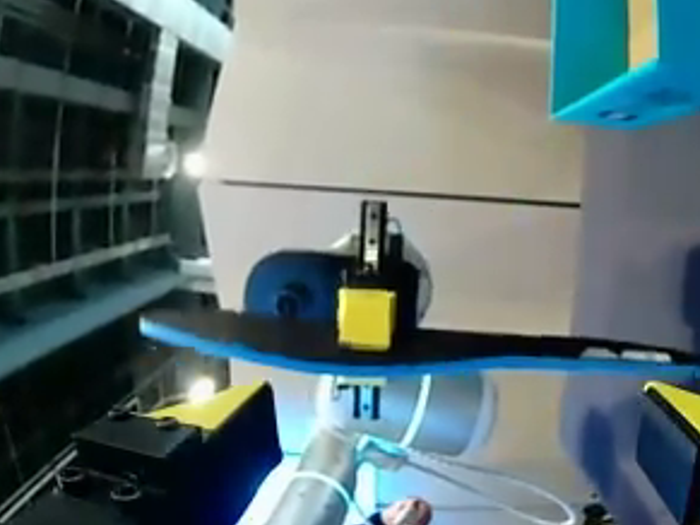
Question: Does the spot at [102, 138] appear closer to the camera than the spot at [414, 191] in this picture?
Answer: no

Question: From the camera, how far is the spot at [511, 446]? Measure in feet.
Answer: 6.7 feet

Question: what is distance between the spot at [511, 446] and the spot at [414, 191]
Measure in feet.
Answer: 3.9 feet

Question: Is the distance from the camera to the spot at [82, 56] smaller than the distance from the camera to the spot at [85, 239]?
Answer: yes

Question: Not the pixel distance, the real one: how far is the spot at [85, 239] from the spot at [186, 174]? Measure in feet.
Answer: 5.3 feet

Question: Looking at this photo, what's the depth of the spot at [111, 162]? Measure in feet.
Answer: 18.5 feet

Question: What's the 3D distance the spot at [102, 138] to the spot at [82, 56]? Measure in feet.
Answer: 3.5 feet

